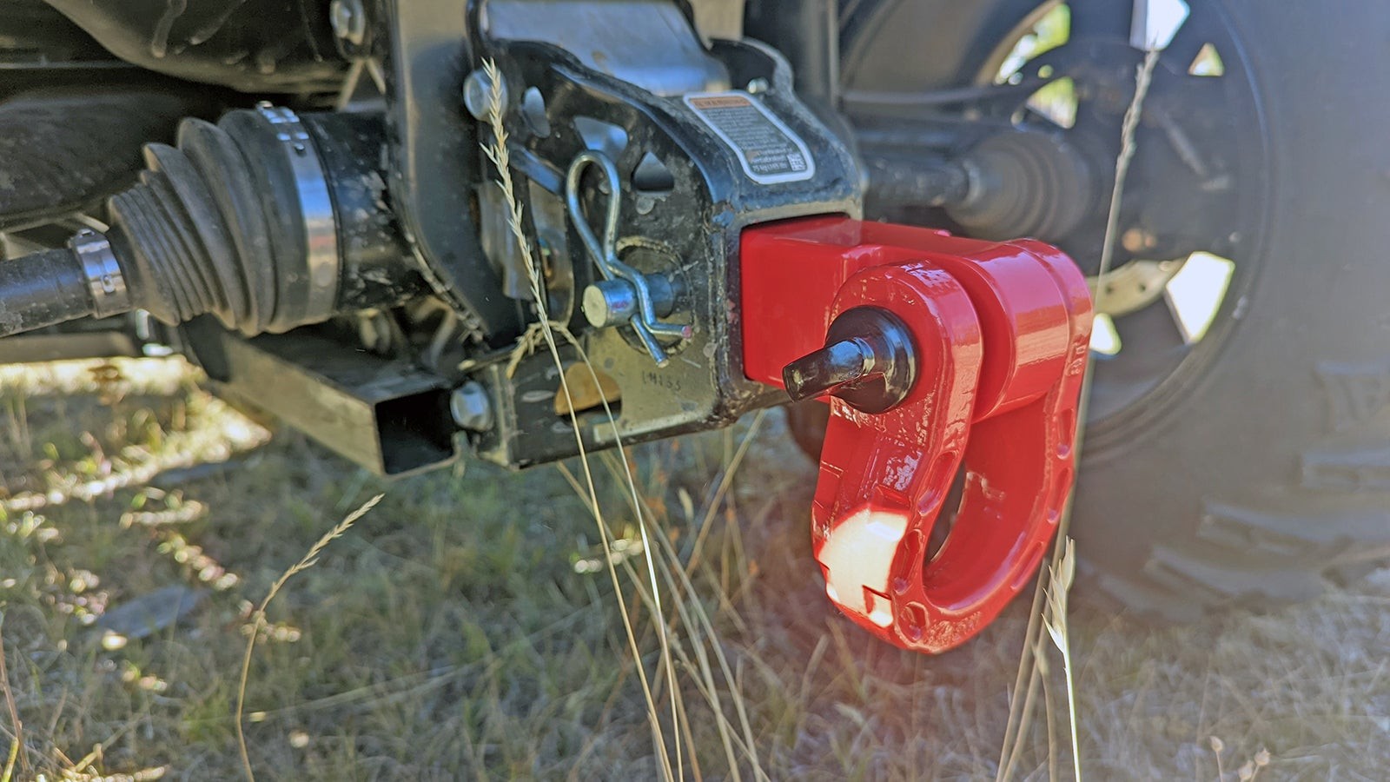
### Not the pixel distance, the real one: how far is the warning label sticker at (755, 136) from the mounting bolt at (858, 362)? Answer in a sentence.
Measured point to point, the warning label sticker at (755, 136) and the mounting bolt at (858, 362) are 15.3 centimetres apart.

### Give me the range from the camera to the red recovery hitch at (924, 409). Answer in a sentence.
The red recovery hitch at (924, 409) is at a depth of 40.4 centimetres.

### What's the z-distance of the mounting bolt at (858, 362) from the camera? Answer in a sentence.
Relative to the camera, the mounting bolt at (858, 362) sits at a depth of 39.9 centimetres.

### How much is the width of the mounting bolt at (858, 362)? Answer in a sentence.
From the image, the width of the mounting bolt at (858, 362) is estimated at 4.2 centimetres.

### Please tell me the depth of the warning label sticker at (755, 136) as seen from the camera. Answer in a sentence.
The distance between the lens and the warning label sticker at (755, 136) is 51.9 centimetres.

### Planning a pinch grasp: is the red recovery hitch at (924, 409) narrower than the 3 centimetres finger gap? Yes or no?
No

